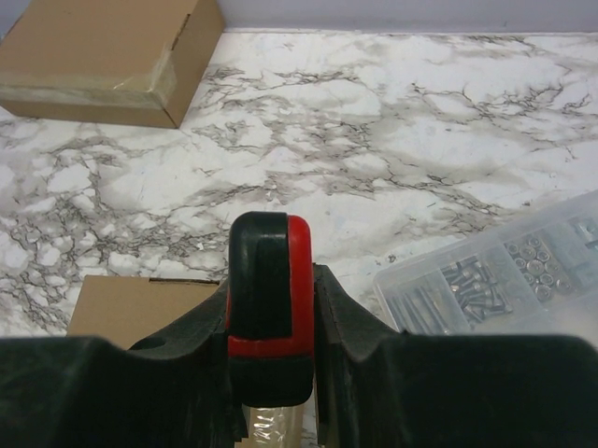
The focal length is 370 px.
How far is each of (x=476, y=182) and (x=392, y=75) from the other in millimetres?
162

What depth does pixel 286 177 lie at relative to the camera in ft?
1.25

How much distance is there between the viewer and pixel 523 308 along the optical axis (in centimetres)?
28.7

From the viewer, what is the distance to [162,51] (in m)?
0.40

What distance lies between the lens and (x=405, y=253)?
12.88 inches

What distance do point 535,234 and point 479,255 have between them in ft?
0.16

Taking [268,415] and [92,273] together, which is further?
[92,273]

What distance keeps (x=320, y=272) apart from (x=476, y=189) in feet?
0.88

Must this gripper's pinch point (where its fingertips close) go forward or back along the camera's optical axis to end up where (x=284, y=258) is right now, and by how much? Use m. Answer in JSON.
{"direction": "back", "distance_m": 0.062}

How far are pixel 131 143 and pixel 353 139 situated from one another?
0.27 meters

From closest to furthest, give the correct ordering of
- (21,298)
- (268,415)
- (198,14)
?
(268,415)
(21,298)
(198,14)

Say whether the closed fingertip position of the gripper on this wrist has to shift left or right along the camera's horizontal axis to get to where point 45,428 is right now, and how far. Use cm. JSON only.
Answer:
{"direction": "left", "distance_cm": 1.6}

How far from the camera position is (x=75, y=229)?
400 mm

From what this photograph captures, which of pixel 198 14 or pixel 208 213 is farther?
pixel 198 14

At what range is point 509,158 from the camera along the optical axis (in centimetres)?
34.9

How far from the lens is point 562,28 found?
1.339 ft

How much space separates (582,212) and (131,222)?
42.1cm

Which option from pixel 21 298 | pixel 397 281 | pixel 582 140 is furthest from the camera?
pixel 21 298

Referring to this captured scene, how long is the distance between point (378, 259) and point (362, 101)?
187 mm

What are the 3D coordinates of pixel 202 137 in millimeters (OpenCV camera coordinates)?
(-116, -103, 424)

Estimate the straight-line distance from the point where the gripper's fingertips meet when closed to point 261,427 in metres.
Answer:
0.14

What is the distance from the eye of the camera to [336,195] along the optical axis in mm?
363

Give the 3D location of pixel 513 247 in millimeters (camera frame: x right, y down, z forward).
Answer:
(178, 18, 305)

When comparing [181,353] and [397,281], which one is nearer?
[181,353]

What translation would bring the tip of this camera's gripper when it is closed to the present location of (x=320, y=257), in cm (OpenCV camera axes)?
(2.3, 0.9, 19.0)

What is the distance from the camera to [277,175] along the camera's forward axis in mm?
385

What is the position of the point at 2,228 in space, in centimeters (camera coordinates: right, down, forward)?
(-34.7, 0.2, 41.9)
